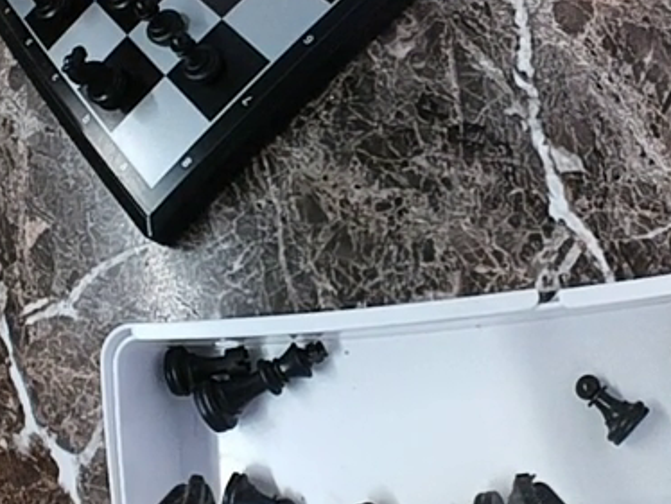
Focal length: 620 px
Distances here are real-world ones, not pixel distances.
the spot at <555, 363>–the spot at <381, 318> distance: 6.4 centimetres
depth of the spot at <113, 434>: 18.2 centimetres
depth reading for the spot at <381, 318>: 16.6 centimetres
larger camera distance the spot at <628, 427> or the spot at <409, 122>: the spot at <409, 122>
